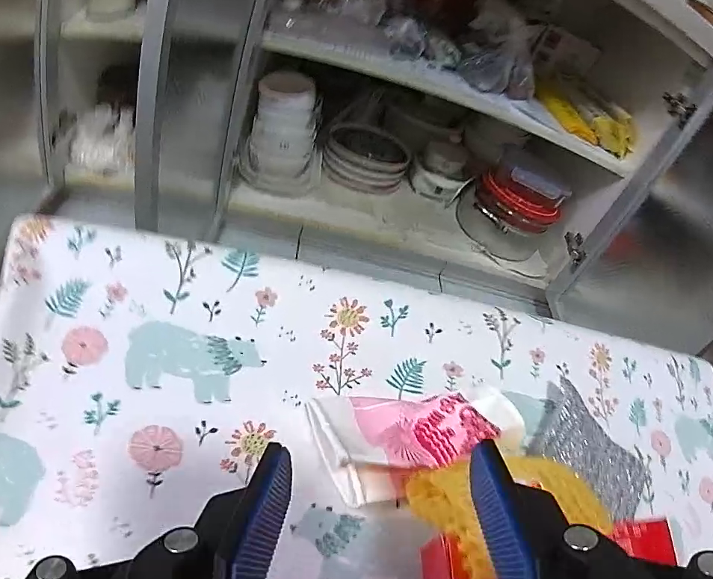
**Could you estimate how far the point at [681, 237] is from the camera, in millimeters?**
665 millimeters

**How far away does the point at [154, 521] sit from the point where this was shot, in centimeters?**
15 centimeters

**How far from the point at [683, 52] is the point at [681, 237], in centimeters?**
41 centimeters

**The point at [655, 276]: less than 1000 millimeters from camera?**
yes

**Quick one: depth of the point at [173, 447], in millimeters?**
172 millimeters

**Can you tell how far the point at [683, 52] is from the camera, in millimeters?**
670 millimeters

